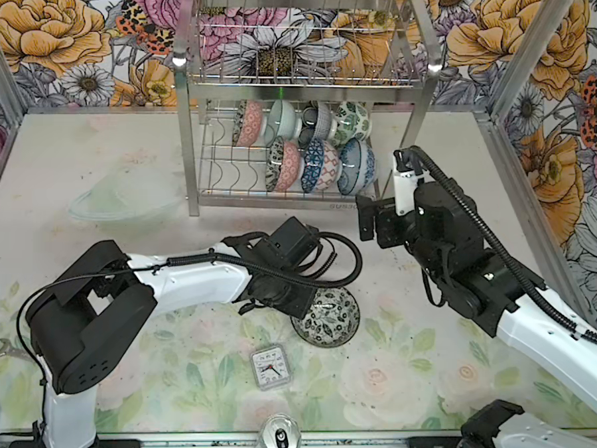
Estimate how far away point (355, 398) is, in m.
0.819
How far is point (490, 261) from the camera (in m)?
0.583
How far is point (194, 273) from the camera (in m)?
0.573
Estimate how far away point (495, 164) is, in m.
1.137
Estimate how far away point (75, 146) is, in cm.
115.8
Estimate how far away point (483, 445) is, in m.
0.666
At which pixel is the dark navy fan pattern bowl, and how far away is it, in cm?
(316, 120), 104.8 cm
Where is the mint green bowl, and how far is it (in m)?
(282, 121), 1.047 m
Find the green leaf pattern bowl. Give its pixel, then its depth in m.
(349, 121), 1.137 m
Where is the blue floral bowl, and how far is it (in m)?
(358, 165), 0.973 m
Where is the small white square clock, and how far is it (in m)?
(272, 368), 0.827 m
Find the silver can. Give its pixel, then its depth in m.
(281, 437), 0.655 m
